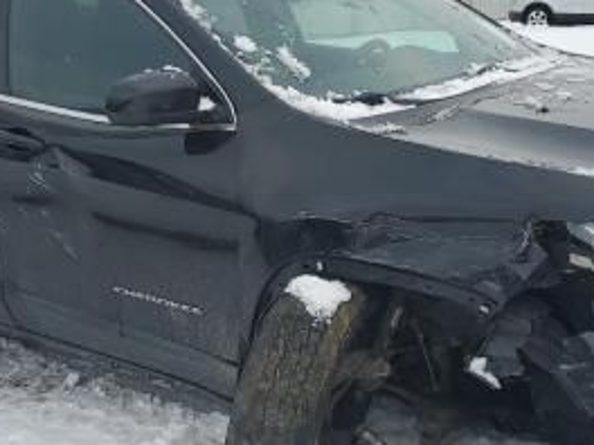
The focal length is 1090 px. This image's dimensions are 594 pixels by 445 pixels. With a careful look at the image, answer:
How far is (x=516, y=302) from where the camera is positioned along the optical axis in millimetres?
2664

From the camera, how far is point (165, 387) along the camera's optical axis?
12.0ft

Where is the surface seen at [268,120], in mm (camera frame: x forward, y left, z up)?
(3027, 78, 285)

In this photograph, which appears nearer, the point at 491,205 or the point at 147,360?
the point at 491,205

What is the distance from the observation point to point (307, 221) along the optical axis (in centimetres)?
290

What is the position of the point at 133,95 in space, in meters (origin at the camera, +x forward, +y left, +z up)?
(3.00, 0.45, 0.35)

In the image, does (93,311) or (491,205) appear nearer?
(491,205)

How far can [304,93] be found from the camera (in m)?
3.10

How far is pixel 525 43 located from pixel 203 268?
182 cm

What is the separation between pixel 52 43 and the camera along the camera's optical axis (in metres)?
3.59

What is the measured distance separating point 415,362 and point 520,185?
0.87m

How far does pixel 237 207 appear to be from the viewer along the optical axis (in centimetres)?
304

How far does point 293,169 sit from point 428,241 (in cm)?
45

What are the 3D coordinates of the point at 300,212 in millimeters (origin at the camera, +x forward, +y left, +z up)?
(2915, -9, 27)

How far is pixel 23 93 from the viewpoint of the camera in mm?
3592

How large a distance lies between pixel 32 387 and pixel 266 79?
1.68 meters

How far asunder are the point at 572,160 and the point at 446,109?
52 centimetres

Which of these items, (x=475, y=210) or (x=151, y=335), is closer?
(x=475, y=210)

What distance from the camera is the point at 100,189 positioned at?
3.31 m

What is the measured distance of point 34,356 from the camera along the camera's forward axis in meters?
4.40

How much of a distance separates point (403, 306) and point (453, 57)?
1.10 metres
